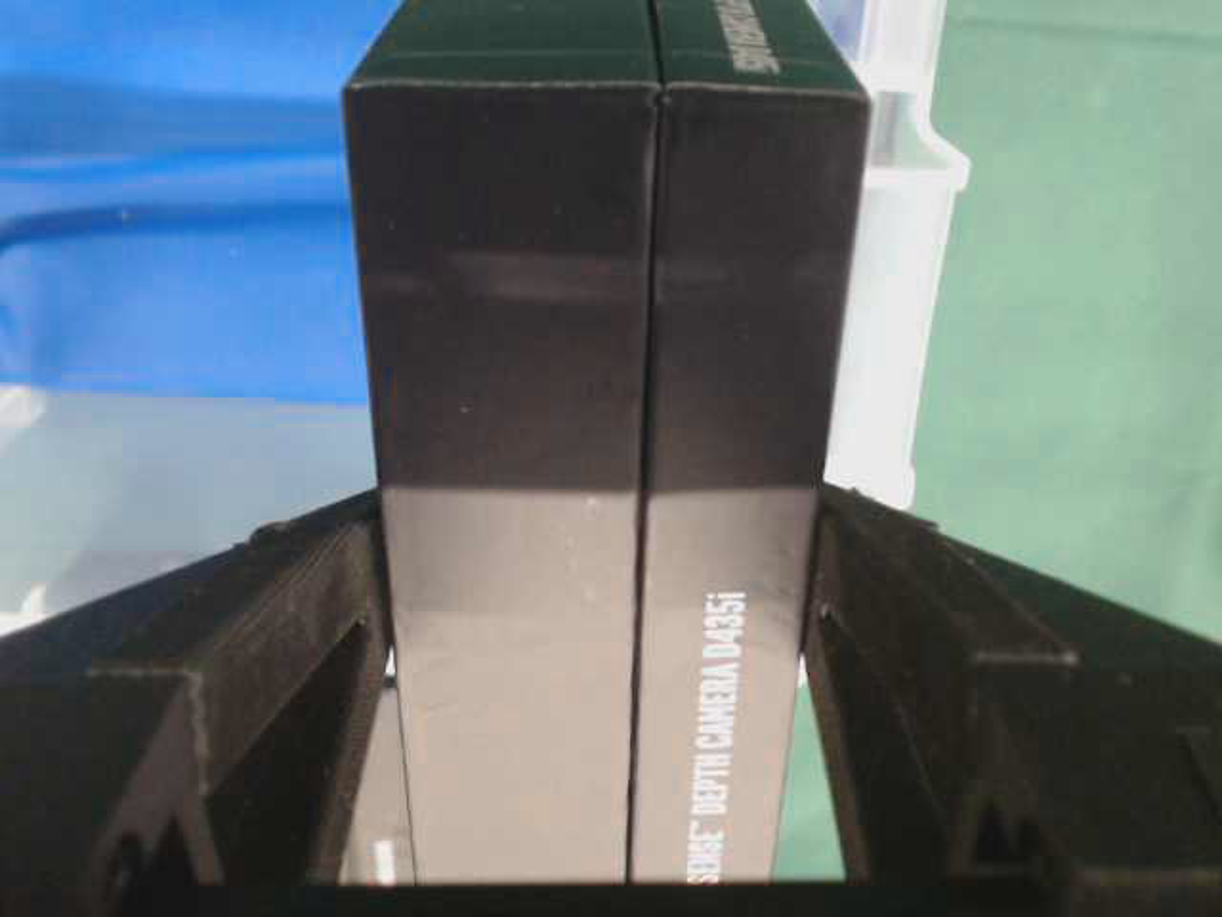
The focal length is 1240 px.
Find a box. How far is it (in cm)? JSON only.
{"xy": [503, 119], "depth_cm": 11.8}
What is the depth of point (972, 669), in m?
0.09
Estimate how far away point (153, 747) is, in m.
0.08
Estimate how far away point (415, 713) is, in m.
0.15
